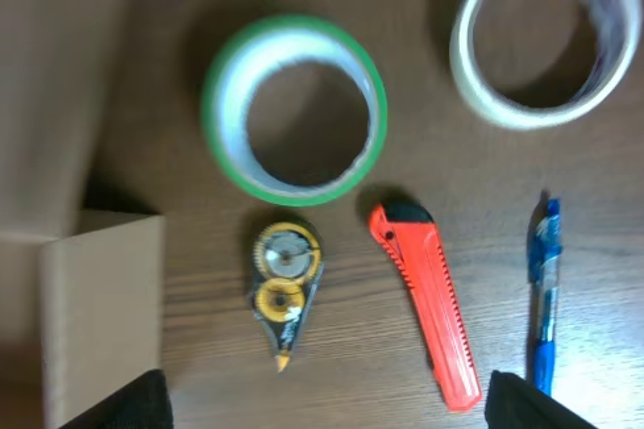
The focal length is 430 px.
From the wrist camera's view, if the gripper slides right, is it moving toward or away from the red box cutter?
Toward.

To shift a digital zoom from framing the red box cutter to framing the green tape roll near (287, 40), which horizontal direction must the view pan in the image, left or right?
Left.

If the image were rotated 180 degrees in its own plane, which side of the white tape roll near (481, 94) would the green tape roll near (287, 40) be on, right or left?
Right.

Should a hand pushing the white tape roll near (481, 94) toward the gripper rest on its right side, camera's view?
Yes.

